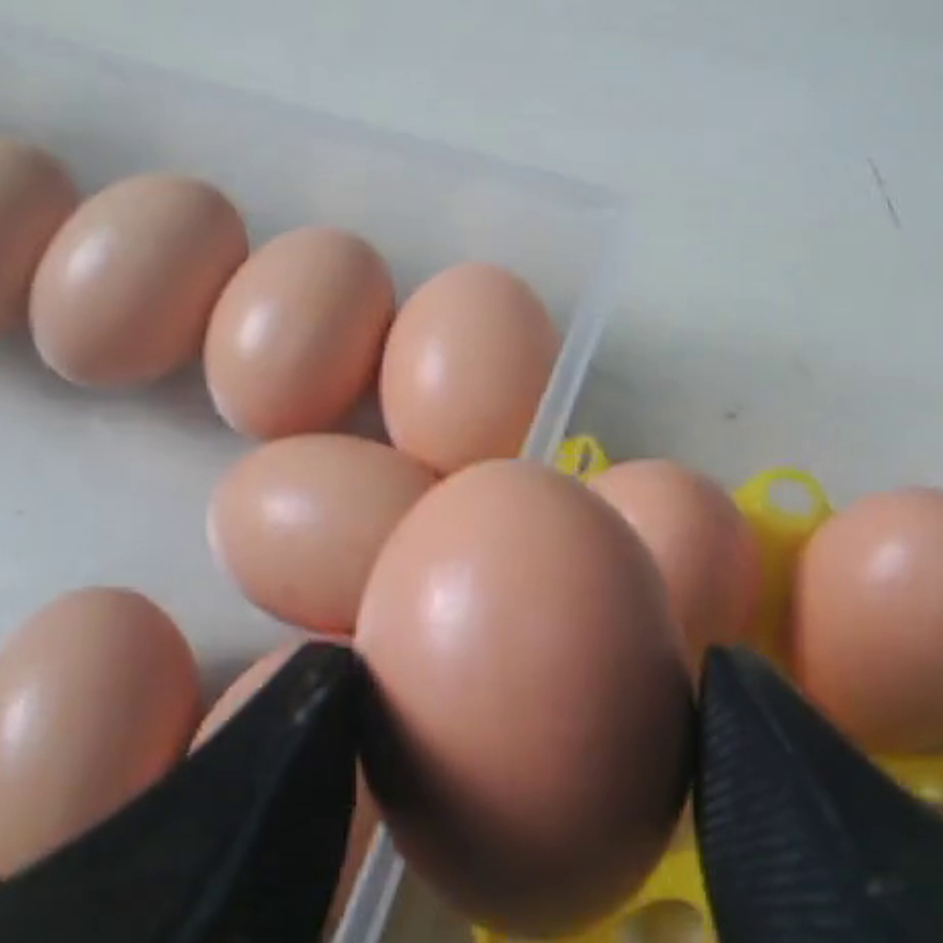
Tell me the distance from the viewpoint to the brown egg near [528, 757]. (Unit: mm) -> approximately 105 mm
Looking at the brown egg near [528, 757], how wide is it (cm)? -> approximately 3.6 cm
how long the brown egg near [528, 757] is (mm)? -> approximately 54 mm
